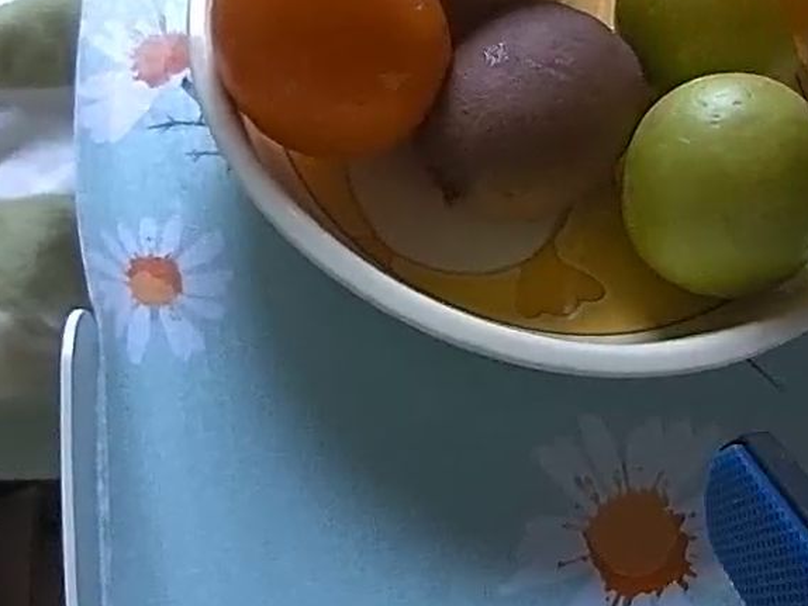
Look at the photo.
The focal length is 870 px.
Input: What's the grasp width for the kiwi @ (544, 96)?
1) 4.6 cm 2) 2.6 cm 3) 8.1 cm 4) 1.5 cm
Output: 1
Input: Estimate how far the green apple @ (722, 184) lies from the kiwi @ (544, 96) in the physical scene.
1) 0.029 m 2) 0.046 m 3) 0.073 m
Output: 2
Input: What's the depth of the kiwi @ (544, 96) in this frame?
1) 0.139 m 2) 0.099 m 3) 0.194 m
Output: 3
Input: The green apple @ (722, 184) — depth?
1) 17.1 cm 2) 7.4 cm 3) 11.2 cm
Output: 1
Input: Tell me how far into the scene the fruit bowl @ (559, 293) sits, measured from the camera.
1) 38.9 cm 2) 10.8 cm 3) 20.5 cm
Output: 3
